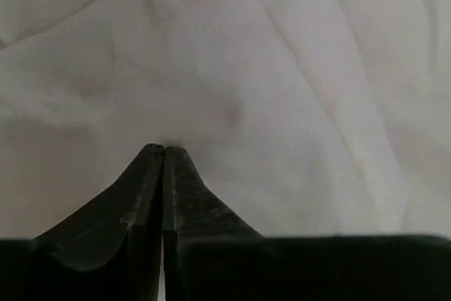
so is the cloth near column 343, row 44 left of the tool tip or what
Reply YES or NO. NO
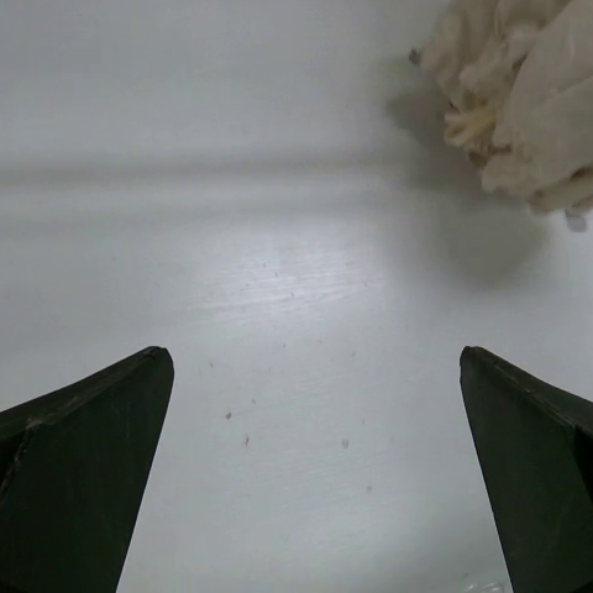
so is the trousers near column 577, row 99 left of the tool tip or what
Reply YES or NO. NO
